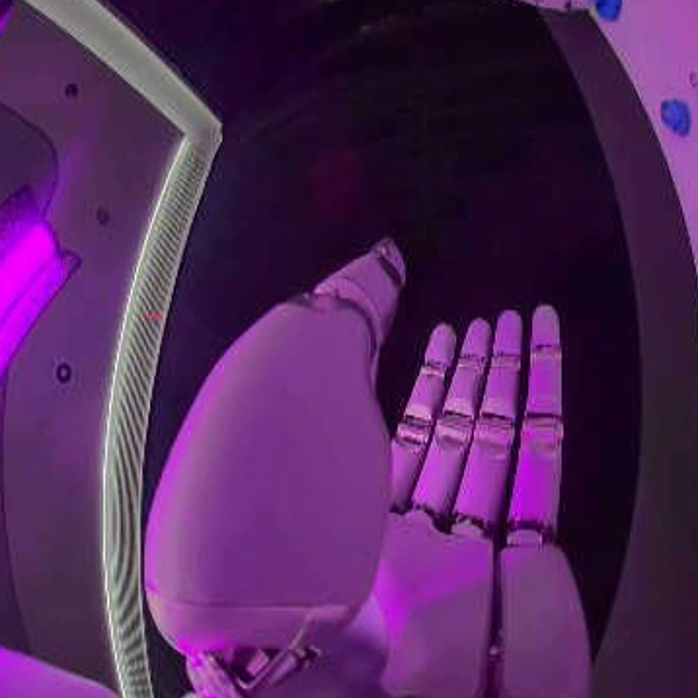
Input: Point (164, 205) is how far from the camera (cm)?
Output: I'd say 118.4 cm.
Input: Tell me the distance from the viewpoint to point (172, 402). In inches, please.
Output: Looks like 41.7 in.
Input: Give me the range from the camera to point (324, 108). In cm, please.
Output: I'd estimate 94.0 cm.
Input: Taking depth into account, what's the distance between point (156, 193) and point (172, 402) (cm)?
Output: My estimate is 93.0 cm.
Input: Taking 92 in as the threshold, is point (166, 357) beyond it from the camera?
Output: No.
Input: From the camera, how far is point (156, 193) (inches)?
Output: It's roughly 45.4 in from the lens.
